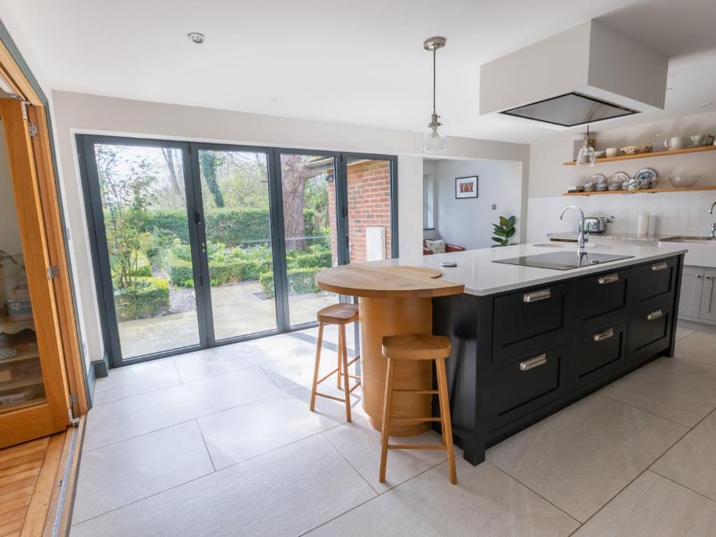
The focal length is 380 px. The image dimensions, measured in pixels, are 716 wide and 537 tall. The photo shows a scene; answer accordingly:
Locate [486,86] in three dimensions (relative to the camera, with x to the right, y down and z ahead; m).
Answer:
(0.91, -1.29, 2.65)

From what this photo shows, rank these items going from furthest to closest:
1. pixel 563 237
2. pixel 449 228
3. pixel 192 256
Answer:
pixel 449 228 > pixel 563 237 > pixel 192 256

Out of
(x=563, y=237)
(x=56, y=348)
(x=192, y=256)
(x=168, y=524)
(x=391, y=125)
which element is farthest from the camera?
(x=563, y=237)

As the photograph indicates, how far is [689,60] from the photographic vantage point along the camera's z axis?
2.64 metres

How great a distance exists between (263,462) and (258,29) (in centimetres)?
235

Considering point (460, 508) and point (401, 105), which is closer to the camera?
point (460, 508)

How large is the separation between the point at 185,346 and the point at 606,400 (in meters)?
3.57

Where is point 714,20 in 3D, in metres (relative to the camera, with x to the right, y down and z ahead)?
(2.00, -1.39, 2.10)

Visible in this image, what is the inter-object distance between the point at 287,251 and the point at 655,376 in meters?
3.44

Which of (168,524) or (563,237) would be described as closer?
(168,524)

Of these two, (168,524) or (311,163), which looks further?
(311,163)

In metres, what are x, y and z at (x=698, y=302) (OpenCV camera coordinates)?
(3.49, 0.35, 3.84)

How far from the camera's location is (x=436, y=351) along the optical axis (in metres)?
1.79

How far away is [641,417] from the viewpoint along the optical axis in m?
2.33

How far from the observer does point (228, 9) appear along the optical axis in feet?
6.04

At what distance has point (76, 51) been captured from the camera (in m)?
2.21

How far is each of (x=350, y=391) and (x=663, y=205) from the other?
4.58 meters

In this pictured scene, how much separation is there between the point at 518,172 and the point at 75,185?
5720 mm

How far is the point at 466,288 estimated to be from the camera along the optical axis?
1.85 metres

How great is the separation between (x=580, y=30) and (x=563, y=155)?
12.3ft

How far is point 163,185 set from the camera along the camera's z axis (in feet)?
11.2

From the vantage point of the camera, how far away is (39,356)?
2341 mm

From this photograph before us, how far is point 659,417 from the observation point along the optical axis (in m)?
2.33
